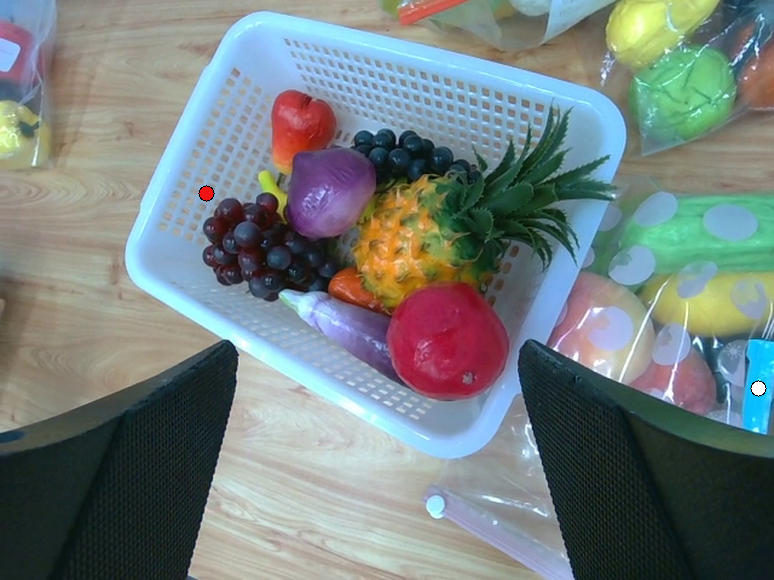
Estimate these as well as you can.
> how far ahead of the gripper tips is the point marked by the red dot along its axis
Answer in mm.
273 mm
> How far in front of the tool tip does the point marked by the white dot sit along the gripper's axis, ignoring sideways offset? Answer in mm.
49 mm
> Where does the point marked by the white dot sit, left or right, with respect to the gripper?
Right
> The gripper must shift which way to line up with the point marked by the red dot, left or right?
Left
